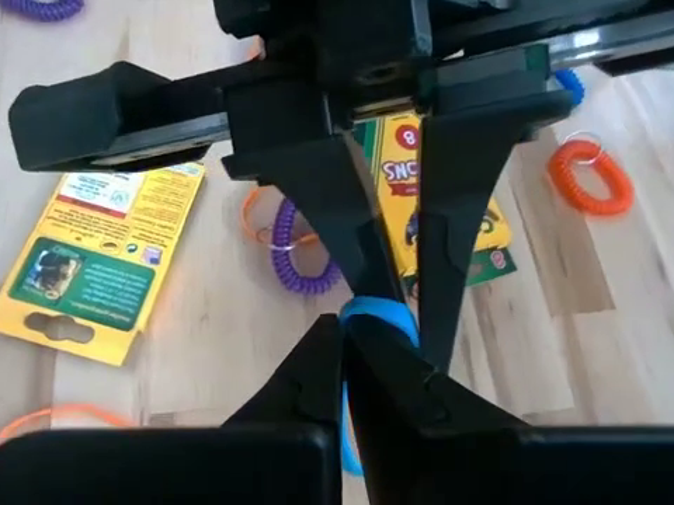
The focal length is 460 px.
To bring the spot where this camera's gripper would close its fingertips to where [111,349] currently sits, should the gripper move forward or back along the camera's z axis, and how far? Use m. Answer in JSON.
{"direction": "forward", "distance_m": 0.096}

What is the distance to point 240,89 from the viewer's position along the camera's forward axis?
10.9cm

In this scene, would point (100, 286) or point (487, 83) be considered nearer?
point (487, 83)

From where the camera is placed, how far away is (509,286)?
268 millimetres

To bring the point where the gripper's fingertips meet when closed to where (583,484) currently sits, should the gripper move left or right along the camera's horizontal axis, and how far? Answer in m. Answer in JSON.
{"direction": "right", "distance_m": 0.017}

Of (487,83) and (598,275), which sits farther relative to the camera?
(598,275)

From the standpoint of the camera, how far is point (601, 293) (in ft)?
0.911

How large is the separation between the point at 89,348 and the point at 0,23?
8.78 inches

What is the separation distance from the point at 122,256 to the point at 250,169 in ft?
0.479

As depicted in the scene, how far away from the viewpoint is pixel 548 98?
10.1 centimetres

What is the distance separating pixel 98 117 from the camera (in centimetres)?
10.6

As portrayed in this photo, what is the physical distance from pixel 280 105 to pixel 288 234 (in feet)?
0.444

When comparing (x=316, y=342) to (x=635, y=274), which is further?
(x=635, y=274)

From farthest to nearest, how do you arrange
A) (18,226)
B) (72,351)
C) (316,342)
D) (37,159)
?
(18,226), (72,351), (37,159), (316,342)

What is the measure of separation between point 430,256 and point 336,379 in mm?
50

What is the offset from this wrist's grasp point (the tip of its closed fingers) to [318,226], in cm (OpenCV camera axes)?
(-0.8, -2.4, 0.4)

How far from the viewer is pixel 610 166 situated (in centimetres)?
30.5

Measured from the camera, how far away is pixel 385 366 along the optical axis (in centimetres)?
7.7

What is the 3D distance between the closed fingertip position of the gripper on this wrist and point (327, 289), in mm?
137

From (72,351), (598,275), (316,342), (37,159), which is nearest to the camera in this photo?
(316,342)

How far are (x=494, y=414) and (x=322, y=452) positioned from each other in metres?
0.036

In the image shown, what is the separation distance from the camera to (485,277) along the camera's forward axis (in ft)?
0.875

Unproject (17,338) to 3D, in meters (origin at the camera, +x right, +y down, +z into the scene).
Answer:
(-0.156, 0.042, 0.211)

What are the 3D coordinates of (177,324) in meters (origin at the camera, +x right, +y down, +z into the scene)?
(-0.081, 0.037, 0.227)

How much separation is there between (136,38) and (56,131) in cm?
21.6

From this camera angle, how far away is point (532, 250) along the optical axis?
280 mm

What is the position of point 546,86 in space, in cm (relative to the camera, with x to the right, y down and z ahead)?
(4.7, -3.7, 10.4)
